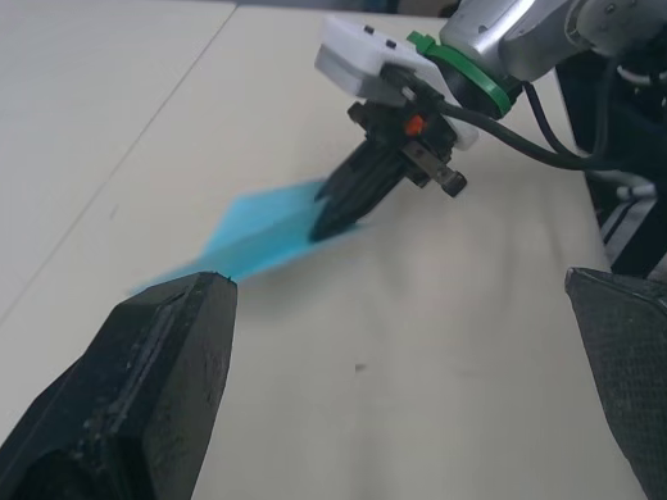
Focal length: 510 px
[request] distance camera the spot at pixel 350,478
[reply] 229 millimetres.
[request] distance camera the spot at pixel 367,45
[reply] 220 millimetres.
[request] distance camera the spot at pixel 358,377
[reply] 262 millimetres.
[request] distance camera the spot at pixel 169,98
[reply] 456 millimetres.
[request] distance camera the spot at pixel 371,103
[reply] 256 millimetres.
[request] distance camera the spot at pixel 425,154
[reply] 263 millimetres.
